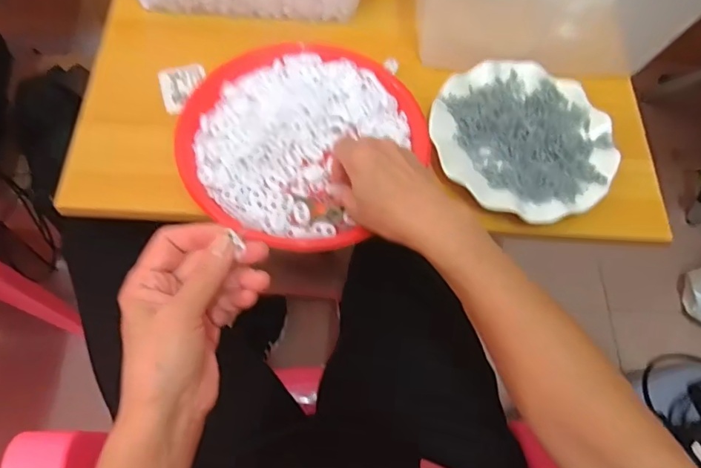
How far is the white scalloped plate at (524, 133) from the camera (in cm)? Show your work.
Edges: (432, 143), (615, 144)
Physical size ≈ 18.8 cm
Apparent size = sqrt((615 - 432)^2 + (144 - 143)^2) = 183 px
Focal length ≈ 480 px
Depth = focal length * physical size / apparent size = 480 * 18.8 / 183 = 49.3 cm
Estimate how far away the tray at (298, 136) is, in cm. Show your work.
Edges: (173, 147), (431, 147)
Physical size ≈ 25.6 cm
Apparent size = 431 - 173 = 258 px
Depth = focal length * physical size / apparent size = 480 * 25.6 / 258 = 47.6 cm
